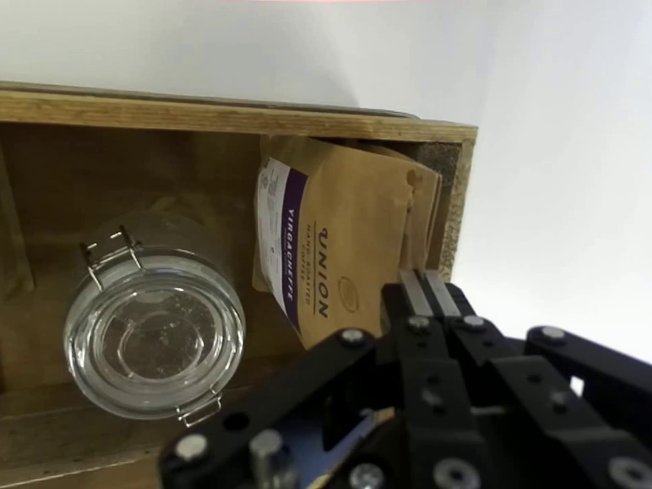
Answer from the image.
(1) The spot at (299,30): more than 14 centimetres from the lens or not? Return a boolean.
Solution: true
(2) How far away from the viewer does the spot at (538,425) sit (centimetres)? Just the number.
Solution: 8.3
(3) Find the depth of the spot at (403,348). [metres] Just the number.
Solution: 0.112
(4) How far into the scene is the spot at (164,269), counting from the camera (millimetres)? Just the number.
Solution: 249
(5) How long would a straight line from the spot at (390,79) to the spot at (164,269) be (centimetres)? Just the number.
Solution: 23.3
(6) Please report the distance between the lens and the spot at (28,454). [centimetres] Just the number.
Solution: 28.3
